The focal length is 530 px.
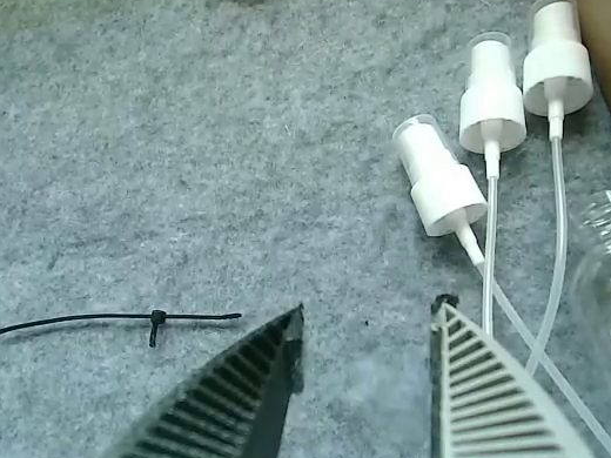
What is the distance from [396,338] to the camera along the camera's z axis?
7.29 inches

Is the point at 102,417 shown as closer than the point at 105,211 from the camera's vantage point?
Yes

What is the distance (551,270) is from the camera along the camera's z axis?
0.18 m

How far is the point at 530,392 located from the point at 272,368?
0.05 metres

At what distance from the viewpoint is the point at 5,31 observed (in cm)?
29.7

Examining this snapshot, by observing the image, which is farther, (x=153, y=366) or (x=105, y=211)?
(x=105, y=211)

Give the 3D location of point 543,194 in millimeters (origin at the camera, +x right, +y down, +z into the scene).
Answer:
(85, -12, 190)

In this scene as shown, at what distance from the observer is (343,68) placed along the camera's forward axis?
230 mm

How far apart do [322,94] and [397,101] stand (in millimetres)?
33

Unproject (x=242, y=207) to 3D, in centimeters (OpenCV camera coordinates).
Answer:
(-2.6, -0.9, 22.0)

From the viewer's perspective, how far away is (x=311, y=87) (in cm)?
23.1

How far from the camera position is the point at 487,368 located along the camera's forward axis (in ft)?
0.34

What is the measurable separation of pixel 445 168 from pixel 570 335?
0.07 m

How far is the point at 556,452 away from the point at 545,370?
0.10 m

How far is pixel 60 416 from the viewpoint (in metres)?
0.21

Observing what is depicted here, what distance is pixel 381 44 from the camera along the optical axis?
0.23m

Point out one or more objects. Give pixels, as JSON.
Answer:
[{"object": "black cable tie", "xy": [155, 315]}]

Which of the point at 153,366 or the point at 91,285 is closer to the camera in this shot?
the point at 153,366
